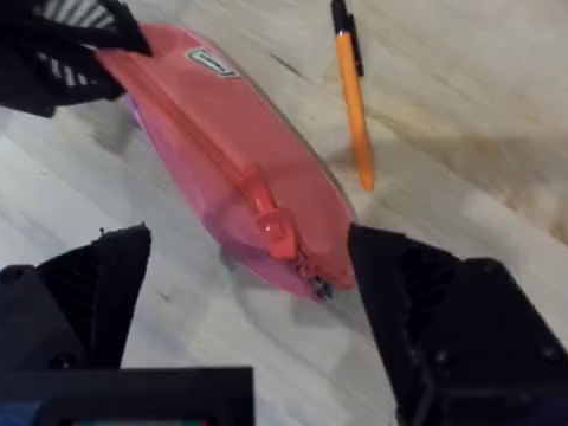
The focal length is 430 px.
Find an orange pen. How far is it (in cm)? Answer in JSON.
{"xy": [350, 63], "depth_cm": 30.4}
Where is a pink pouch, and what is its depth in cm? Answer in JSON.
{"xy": [269, 205], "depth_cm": 23.7}
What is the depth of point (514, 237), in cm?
29.8
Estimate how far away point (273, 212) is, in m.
0.235
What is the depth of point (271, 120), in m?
0.291
